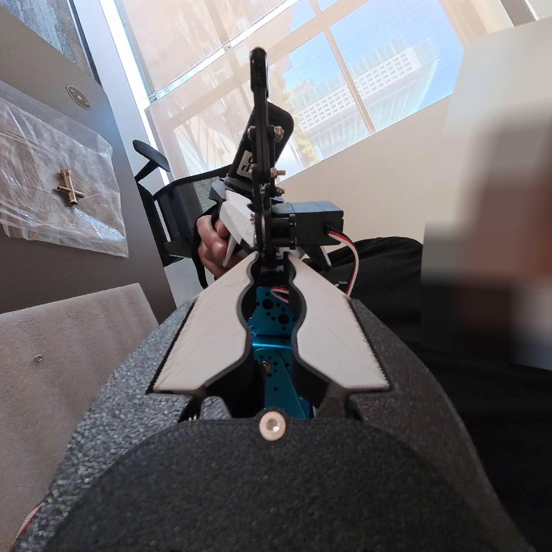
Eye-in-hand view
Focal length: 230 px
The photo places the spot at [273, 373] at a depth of 153mm.
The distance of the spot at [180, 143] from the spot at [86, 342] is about 2151mm.
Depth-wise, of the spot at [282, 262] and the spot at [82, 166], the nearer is the spot at [282, 262].
